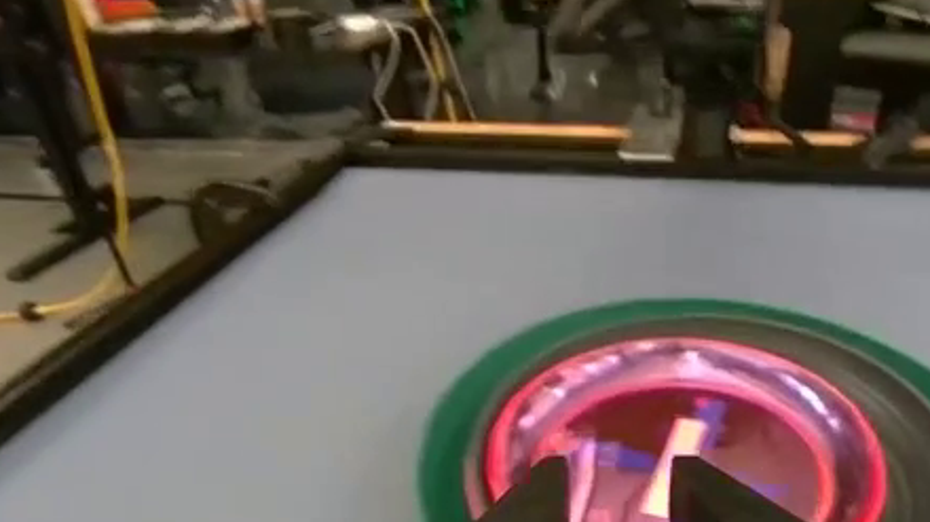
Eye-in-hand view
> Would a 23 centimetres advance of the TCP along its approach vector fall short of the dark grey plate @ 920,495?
no
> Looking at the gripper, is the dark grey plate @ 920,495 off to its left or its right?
right
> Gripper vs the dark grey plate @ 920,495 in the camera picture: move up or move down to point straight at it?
down
